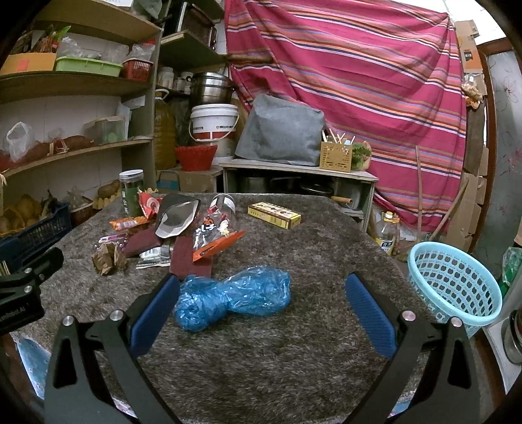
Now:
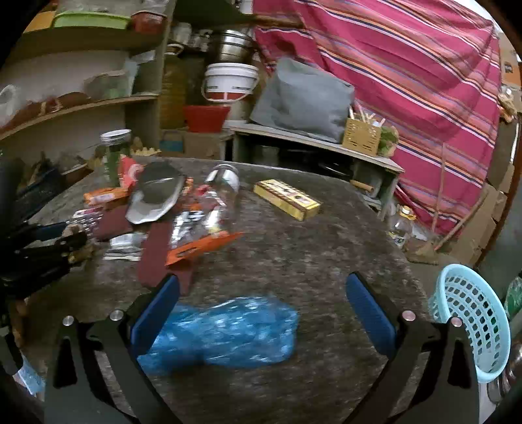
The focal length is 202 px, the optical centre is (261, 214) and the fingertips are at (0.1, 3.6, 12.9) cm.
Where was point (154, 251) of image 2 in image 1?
[181, 254]
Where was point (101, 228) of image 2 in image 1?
[131, 246]
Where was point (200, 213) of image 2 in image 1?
[213, 225]
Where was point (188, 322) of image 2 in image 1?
[215, 287]
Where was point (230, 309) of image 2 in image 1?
[243, 276]
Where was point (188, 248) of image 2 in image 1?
[208, 248]
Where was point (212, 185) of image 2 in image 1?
[217, 207]
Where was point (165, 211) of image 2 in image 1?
[186, 227]
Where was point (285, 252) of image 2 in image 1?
[277, 250]
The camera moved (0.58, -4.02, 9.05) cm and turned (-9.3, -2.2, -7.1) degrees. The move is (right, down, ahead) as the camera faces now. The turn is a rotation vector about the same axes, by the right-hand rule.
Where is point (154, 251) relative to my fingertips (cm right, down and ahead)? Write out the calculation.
Same point in image 1: (181, 254)
Lens distortion: significant, but it mostly cancels in the depth
With the camera's turn undone = (181, 254) rotated by (9.3, 2.2, 7.1) degrees = (189, 211)
Disparity in y = 211 - 251 = -40 px
Pixels from centre = 211 - 214 = -3 px
Depth = (focal length · move down - pixels from centre · move ahead) / disparity = (202 · (-4.02) - (-3) · 9.05) / (-40) = (-812.04 - (-27.15)) / (-40) = -784.89 / (-40) = 19.6 cm
Right of the camera ≈ -11.8 cm
Down from the camera ≈ 4.1 cm
Offset = (right, down, depth) - fingertips = (-11.8, 4.1, 19.6) - (0.1, 3.6, 12.9) = (-11.9, 0.5, 6.7) cm
Would the fingertips close on that exact spot? no
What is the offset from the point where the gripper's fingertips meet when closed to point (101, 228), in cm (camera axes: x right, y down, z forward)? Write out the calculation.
Same point in image 1: (131, 246)
Lens distortion: too large to triangulate
Depth by eye ≈ 22.2 cm
Right of the camera ≈ -23.1 cm
Down from the camera ≈ 2.0 cm
Offset = (right, down, depth) - fingertips = (-23.1, 2.0, 22.2) - (0.1, 3.6, 12.9) = (-23.2, -1.6, 9.3) cm
Would the fingertips close on that exact spot? no
